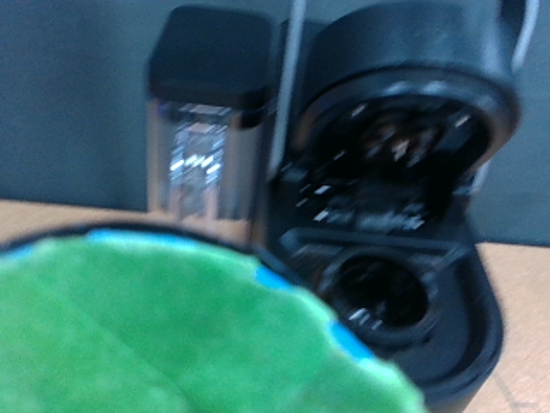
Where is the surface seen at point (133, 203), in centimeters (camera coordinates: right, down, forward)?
(-19.0, -0.3, 66.6)

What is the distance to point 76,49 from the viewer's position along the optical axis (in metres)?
0.55

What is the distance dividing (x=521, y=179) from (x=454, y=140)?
47.1cm

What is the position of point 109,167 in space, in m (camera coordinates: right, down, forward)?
(-0.209, -0.046, 0.634)

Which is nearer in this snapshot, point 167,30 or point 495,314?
point 495,314

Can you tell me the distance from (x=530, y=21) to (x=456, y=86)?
0.08 m

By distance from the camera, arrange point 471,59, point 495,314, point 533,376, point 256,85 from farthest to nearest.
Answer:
1. point 533,376
2. point 256,85
3. point 495,314
4. point 471,59

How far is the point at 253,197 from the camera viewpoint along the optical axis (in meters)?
0.37

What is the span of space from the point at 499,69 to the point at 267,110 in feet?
0.50

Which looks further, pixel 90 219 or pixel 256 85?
pixel 90 219

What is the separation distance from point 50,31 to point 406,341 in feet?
1.57

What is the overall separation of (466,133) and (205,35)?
198 mm

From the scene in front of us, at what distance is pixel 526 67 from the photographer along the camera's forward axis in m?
0.60

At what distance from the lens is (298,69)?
0.27 metres

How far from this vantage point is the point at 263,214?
0.956 ft

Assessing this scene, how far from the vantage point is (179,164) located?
0.33 meters

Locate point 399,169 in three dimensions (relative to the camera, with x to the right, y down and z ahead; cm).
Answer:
(6.0, -1.9, 27.2)

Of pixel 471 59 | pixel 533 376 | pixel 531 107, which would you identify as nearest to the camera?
pixel 471 59

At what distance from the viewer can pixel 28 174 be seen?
2.088ft

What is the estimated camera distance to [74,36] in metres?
0.54

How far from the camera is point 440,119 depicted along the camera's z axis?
0.807ft

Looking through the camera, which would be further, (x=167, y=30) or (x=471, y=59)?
(x=167, y=30)

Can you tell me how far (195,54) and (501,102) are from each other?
197 millimetres
